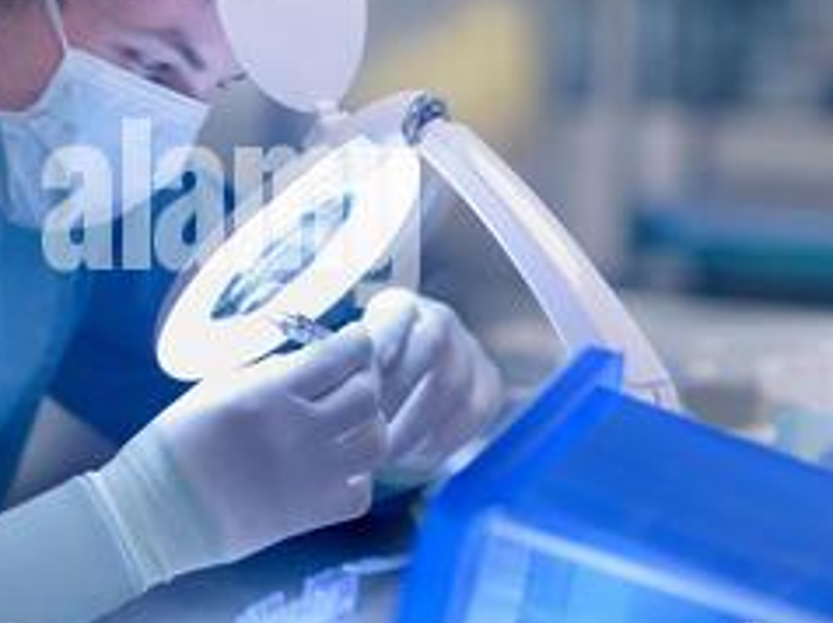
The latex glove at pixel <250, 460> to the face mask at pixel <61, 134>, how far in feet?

Straight-line distance, the latex glove at pixel <250, 460> to the face mask at pixel <61, 134>: 0.8 feet.

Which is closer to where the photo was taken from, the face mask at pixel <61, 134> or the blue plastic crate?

Comparing how far the face mask at pixel <61, 134> and the blue plastic crate are from the camera, the nearer is the blue plastic crate.

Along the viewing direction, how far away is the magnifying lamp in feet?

The camera sees the magnifying lamp at a depth of 7.6 feet.

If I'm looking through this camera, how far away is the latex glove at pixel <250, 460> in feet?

Relative to the camera, the latex glove at pixel <250, 460> sits at a depth of 7.4 feet.

